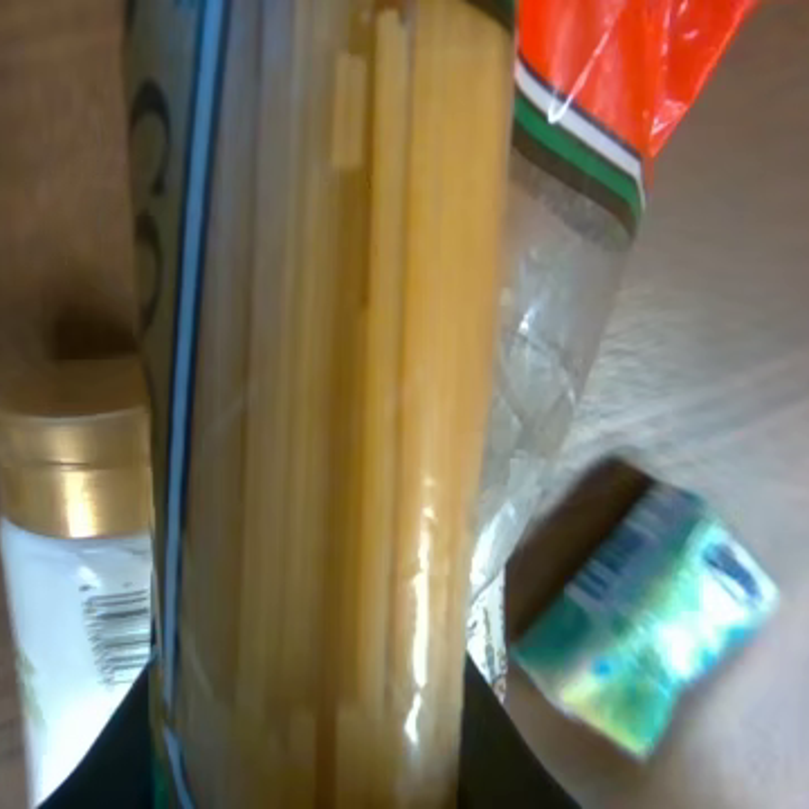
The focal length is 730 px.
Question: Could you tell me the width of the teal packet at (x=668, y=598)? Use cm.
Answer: approx. 5.0cm

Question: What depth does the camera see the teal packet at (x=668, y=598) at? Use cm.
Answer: approx. 21.6cm

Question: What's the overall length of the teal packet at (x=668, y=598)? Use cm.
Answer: approx. 7.3cm

